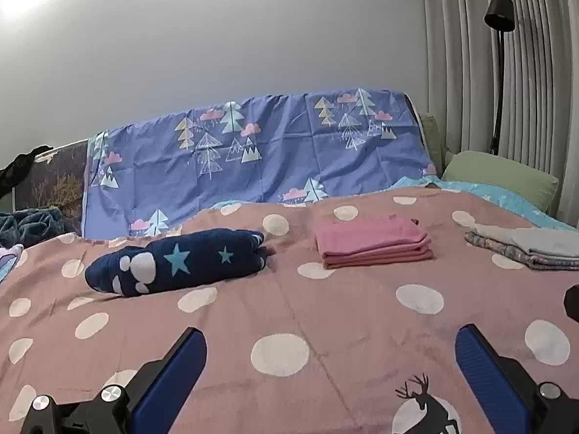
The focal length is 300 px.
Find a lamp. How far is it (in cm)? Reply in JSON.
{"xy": [498, 16], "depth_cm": 76.6}
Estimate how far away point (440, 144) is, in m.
1.481
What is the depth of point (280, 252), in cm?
68.5
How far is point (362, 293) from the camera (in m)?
0.420
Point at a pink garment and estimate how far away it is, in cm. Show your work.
Position in the image: (359, 241)
Endpoints: (318, 247), (428, 235)
Apparent size = √((428 − 318)² + (247 − 235)²) = 111 px
Real size ≈ 19.7 cm
Distance = focal length × real size / apparent size = 300 × 19.7 / 111 = 53.2 cm
